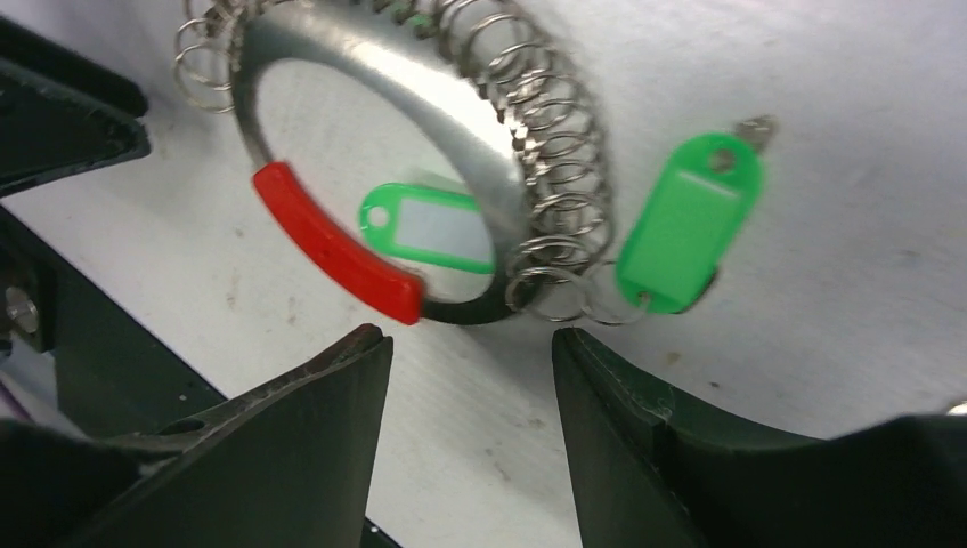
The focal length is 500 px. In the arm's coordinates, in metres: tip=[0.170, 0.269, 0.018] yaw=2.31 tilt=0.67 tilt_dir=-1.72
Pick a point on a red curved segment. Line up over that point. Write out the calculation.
Red curved segment: at (384, 285)
Going straight down, the gripper lands at: (488, 316)
Error right in the image ≈ -0.037 m
Error up in the image ≈ 0.005 m
Image right, in the arm's axes = (cos(yaw), sin(yaw)) = (cos(2.31), sin(2.31)) = (-0.674, 0.739)
Image up, in the arm's axes = (-sin(yaw), cos(yaw)) = (-0.739, -0.674)
Move = error right × image right + error up × image up = -0.037 × (-0.674, 0.739) + 0.005 × (-0.739, -0.674) = (0.021, -0.031) m
New position = tip + move = (0.170, 0.269) + (0.021, -0.031) = (0.191, 0.238) m
Distance to move = √(0.021² + (-0.031)²) = 0.037 m
Already lined up (within 0.02 m)? 0.037 ≥ 0.02, so no
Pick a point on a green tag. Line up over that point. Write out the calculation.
Green tag: at (706, 191)
Going straight down, the gripper lands at: (488, 316)
Error right in the image ≈ 0.058 m
Error up in the image ≈ 0.047 m
Image right, in the arm's axes = (cos(yaw), sin(yaw)) = (cos(2.31), sin(2.31)) = (-0.674, 0.739)
Image up, in the arm's axes = (-sin(yaw), cos(yaw)) = (-0.739, -0.674)
Move = error right × image right + error up × image up = 0.058 × (-0.674, 0.739) + 0.047 × (-0.739, -0.674) = (-0.074, 0.011) m
New position = tip + move = (0.170, 0.269) + (-0.074, 0.011) = (0.096, 0.280) m
Distance to move = √((-0.074)² + 0.011²) = 0.075 m
Already lined up (within 0.02 m)? 0.075 ≥ 0.02, so no
